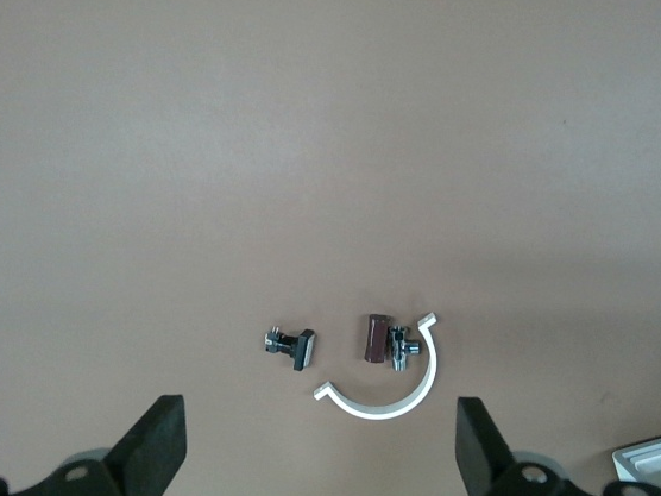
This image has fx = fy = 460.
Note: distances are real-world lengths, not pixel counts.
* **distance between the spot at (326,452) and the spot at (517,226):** 41.7 cm
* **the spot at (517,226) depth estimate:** 60.4 cm
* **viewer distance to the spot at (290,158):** 61.7 cm
